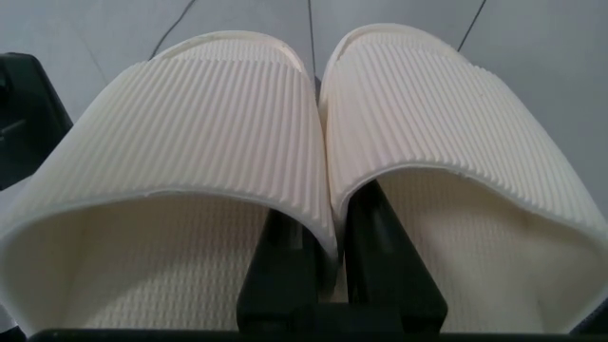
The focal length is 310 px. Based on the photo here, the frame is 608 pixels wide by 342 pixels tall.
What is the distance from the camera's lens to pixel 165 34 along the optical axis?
962 millimetres

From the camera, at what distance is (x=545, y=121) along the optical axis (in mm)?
283

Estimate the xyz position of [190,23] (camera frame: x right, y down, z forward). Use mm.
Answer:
(-350, -462, 963)

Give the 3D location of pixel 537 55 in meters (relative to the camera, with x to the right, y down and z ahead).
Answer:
(0.199, -0.098, 0.259)

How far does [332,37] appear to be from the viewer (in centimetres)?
53.6

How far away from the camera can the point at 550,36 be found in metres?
0.24

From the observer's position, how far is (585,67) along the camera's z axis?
0.23 metres

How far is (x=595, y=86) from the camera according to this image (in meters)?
0.24

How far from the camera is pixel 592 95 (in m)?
0.24

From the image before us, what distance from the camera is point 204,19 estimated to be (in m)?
0.96

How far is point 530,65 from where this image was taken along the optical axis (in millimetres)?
267
